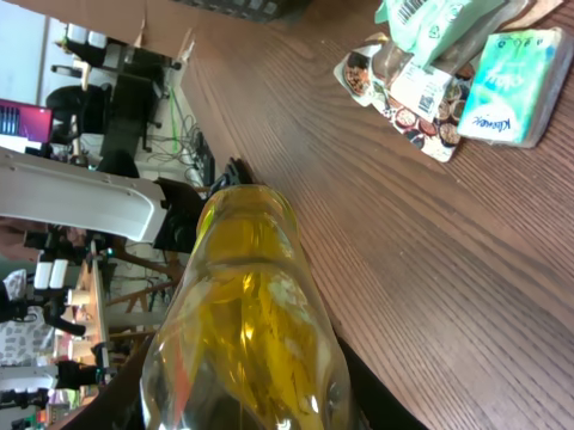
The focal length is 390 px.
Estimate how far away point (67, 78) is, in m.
4.149
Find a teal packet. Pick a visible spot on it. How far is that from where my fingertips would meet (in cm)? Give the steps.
Where the fingertips would meet: pixel (258, 355), depth: about 9.5 cm
Teal packet: pixel (527, 57), depth: about 25.6 cm
Forward = object depth - fingertip depth = 25.6 - 9.5 = 16.1 cm
Right of the fingertips: about 17.9 cm
Down from the fingertips: about -13.9 cm
Total distance = sqrt(forward^2 + right^2 + down^2) = sqrt(16.1^2 + 17.9^2 + (-13.9)^2) = 27.8 cm
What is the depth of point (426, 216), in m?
0.341
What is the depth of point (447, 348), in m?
0.311
